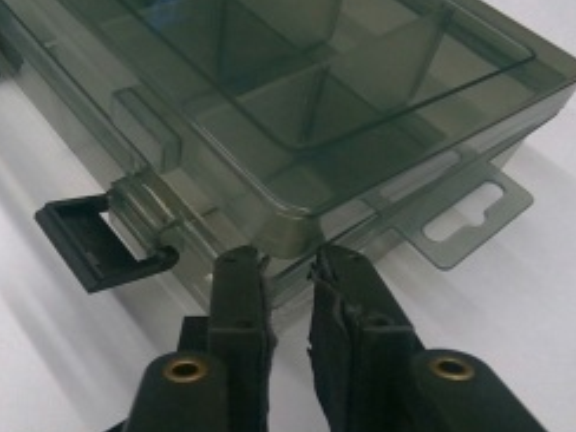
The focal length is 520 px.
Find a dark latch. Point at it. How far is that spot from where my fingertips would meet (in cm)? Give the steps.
Where the fingertips would meet: pixel (285, 284), depth ≈ 11.2 cm
Dark latch: pixel (102, 249), depth ≈ 12.4 cm
Forward = object depth - fingertip depth = 12.4 - 11.2 = 1.2 cm
Right of the fingertips ≈ -4.3 cm
Down from the fingertips ≈ -0.8 cm
Total distance = √(forward² + right² + down²) = √(1.2² + (-4.3)² + (-0.8)²) = 4.5 cm
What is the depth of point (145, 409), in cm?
6.1
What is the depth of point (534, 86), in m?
0.157
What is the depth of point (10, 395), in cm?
13.1
